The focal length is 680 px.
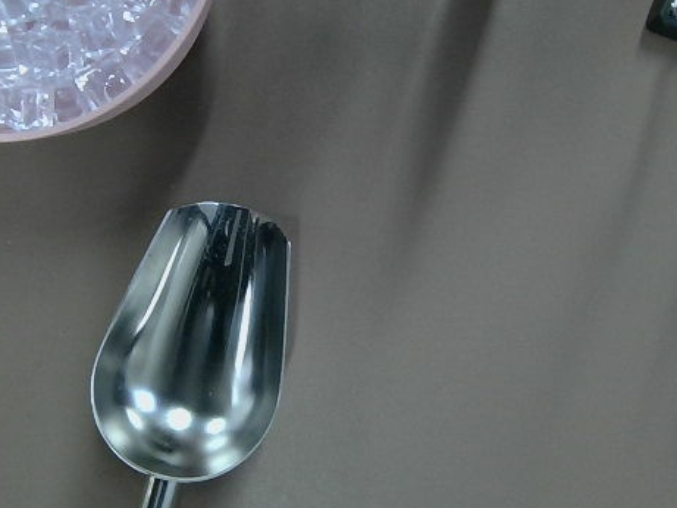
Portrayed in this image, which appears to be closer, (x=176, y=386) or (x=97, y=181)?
(x=176, y=386)

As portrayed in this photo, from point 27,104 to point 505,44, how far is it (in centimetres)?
25.6

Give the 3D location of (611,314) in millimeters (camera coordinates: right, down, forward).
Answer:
(153, 34, 394)

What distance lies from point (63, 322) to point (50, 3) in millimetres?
174

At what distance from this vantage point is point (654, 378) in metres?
0.395

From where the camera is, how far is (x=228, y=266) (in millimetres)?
366

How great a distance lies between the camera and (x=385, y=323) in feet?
1.280

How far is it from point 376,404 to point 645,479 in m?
0.158

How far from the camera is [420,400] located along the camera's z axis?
392 mm

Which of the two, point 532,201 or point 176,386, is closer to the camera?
point 176,386

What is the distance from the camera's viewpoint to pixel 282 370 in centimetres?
38.8

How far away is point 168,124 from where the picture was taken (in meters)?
0.384

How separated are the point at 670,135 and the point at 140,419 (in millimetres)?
330

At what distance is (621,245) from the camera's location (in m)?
0.393

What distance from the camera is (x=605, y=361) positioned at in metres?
0.394

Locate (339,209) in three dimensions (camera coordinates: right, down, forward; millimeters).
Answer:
(1, -26, 388)
